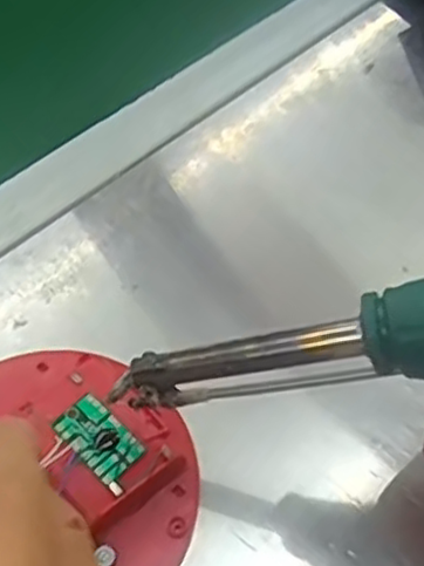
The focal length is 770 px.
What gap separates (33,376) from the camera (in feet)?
1.131

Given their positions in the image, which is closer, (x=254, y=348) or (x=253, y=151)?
(x=254, y=348)

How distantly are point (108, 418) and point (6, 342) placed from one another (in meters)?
0.076

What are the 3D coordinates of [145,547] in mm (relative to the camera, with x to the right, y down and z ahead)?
(-26, 102, 302)

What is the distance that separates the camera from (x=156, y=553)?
30.1 centimetres

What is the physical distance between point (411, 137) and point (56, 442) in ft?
0.876

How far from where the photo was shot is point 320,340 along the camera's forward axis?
25.4cm

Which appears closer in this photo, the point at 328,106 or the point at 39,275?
the point at 39,275

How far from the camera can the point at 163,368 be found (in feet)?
0.889

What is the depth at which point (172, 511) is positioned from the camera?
31.0 centimetres

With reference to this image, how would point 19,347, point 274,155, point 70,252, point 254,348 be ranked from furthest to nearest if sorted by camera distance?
point 274,155
point 70,252
point 19,347
point 254,348

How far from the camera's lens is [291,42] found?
21.36 inches

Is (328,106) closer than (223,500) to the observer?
No

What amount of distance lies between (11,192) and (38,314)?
0.087 meters

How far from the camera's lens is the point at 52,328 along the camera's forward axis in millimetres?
364

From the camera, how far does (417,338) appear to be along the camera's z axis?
0.769ft

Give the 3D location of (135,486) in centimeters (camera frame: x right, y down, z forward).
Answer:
(-3.0, 7.9, 30.1)

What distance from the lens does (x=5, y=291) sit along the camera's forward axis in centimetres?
38.1

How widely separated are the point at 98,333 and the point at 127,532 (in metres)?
0.095

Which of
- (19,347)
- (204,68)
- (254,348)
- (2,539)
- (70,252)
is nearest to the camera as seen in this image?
(2,539)

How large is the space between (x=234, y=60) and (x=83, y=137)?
0.121 meters

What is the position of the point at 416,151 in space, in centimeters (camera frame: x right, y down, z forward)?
(11.7, -7.5, 44.2)

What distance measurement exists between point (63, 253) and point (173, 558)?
164mm
